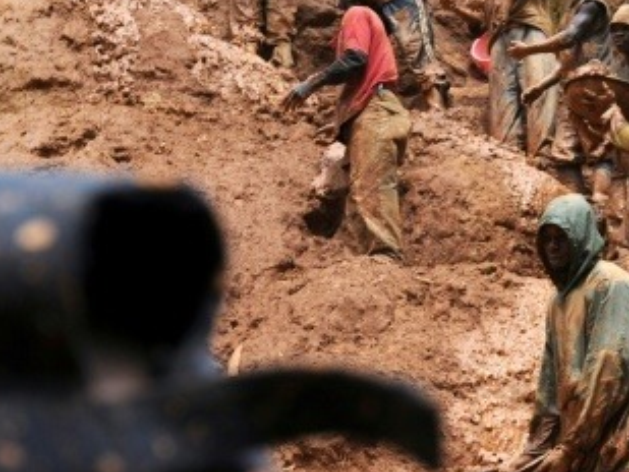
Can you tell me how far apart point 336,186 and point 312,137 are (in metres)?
0.88

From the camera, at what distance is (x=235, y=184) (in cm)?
1506

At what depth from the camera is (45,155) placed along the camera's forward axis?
49.4 ft

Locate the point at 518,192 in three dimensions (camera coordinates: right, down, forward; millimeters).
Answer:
(1216, -263, 14881)

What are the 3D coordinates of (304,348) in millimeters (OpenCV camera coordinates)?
(-53, 582, 12862)

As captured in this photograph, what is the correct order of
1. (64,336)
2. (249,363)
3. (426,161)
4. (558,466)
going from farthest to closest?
(426,161)
(249,363)
(558,466)
(64,336)

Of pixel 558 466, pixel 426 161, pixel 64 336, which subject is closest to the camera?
pixel 64 336

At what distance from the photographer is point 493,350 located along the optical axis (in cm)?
1288

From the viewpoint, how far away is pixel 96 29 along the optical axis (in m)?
16.6

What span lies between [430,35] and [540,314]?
4983mm

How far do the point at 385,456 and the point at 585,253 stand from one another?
4.68 feet

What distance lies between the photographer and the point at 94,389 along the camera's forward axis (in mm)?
1258

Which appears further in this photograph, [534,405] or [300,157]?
[300,157]

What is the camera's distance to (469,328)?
13.1 meters

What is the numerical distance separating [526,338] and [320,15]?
19.3 feet

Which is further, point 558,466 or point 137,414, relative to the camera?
point 558,466

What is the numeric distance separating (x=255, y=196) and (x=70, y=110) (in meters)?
1.44

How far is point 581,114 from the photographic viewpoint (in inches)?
583

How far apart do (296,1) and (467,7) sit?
4.97 feet

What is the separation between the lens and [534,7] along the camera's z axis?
18.0m

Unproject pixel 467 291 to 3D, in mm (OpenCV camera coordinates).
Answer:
(824, 302, 13452)

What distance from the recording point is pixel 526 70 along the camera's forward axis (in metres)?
17.3

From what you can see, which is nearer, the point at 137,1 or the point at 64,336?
the point at 64,336
